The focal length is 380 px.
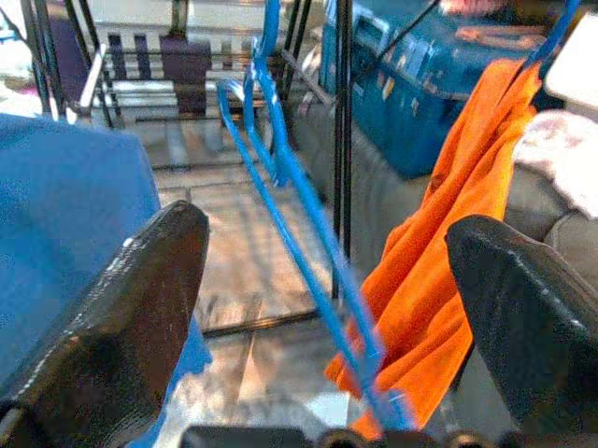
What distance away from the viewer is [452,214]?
344 millimetres

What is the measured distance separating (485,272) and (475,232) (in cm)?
1.0

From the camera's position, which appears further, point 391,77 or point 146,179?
point 391,77

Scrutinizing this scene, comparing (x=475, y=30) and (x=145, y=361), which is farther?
(x=475, y=30)

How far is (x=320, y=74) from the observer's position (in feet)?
3.633

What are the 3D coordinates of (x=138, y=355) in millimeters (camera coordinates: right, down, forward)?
(-27, 23, 64)

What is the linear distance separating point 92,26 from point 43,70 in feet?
1.186

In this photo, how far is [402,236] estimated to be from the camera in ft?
1.327

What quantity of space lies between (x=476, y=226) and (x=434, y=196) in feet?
0.964

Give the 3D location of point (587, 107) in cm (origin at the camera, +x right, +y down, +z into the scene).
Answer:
(46.5, -18.0, 60.6)

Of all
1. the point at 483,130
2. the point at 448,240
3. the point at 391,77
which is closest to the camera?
the point at 448,240

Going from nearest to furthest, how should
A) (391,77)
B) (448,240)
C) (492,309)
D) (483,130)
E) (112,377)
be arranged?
1. (112,377)
2. (492,309)
3. (448,240)
4. (483,130)
5. (391,77)

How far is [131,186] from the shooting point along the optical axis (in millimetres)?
334

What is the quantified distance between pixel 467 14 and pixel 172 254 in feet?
2.799

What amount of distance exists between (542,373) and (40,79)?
2.755ft

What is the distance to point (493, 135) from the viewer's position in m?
0.315

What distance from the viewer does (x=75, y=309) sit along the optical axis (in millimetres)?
61

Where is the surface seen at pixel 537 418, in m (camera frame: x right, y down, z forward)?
(0.043, 0.036, 0.068)

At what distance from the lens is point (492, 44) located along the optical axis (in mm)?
651

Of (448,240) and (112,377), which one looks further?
(448,240)

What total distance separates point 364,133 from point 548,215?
0.483 metres

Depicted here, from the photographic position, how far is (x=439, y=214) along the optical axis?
1.189ft

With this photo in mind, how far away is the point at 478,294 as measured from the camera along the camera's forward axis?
8.7cm
